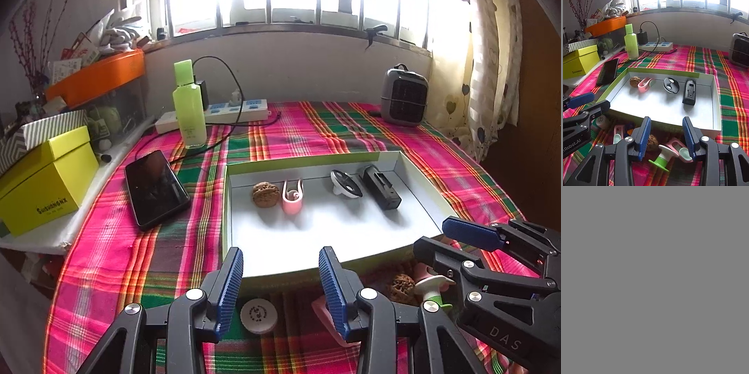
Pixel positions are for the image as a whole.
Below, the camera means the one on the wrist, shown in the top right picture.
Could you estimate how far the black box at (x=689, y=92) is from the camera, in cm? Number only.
21.0
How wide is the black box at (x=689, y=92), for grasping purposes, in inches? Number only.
1.0
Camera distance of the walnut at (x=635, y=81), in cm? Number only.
24.9
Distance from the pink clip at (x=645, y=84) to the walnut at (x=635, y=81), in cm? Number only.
2.9
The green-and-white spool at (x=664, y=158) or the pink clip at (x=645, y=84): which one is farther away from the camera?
pink clip
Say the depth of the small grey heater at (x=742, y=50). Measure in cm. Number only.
28.5
